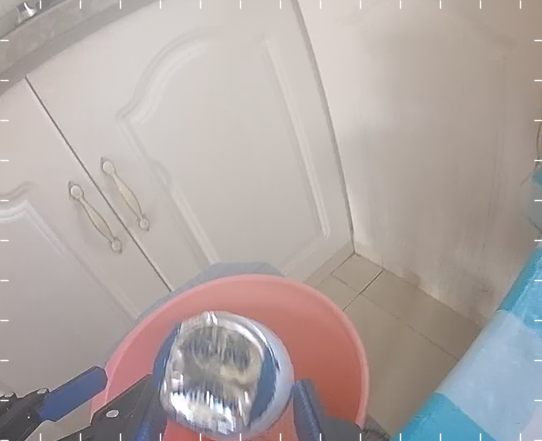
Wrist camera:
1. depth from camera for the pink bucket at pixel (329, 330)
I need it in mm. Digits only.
290
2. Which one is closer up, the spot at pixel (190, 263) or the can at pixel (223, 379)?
can at pixel (223, 379)
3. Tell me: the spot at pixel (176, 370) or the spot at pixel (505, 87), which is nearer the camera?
spot at pixel (176, 370)
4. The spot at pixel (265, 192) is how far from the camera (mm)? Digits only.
669
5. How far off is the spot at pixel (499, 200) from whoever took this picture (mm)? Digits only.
492
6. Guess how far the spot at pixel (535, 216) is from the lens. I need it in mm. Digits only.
420
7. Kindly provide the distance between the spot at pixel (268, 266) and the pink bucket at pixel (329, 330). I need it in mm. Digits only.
147
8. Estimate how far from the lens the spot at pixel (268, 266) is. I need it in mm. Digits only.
423
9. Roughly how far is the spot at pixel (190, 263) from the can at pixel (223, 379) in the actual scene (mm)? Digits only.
535
